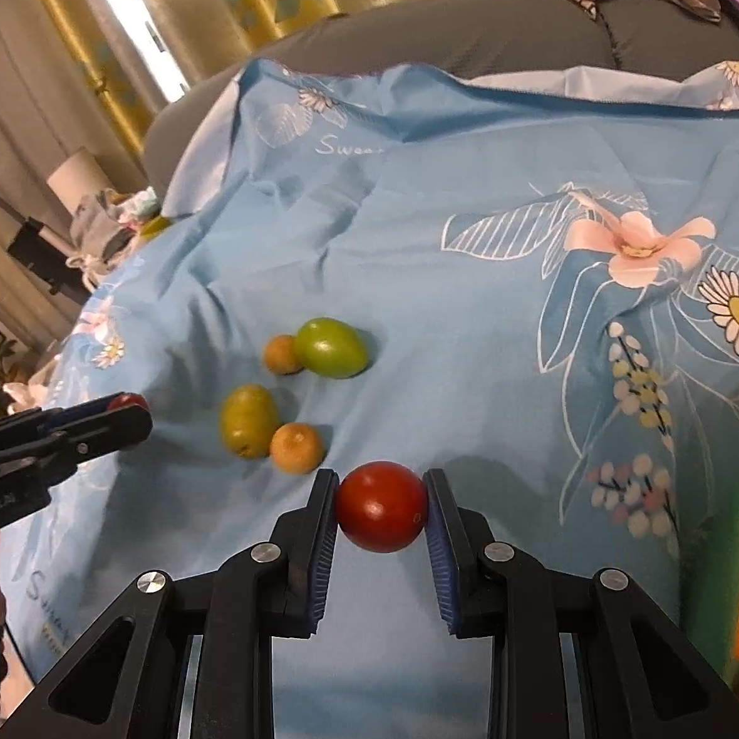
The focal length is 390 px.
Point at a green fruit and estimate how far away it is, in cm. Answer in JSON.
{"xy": [327, 345], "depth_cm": 21.0}
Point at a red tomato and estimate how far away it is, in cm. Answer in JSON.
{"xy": [380, 500], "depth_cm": 10.3}
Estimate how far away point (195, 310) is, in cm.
27.4
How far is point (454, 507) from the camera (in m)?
0.10
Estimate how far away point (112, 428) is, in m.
0.14
